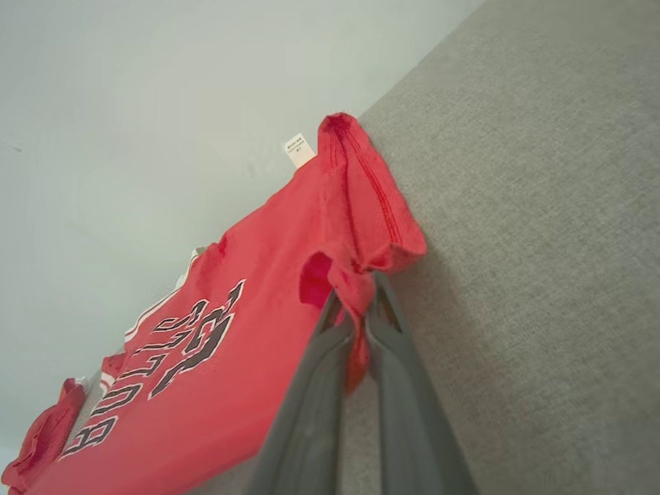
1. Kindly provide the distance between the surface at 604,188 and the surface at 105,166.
58.9 cm
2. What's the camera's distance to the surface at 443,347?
14.5 cm
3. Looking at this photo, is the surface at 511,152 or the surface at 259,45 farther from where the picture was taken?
the surface at 259,45
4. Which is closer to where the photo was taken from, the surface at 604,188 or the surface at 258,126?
the surface at 604,188
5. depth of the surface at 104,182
53.0 cm
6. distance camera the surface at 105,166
51.6 cm
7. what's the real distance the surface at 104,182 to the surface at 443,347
55.8 cm
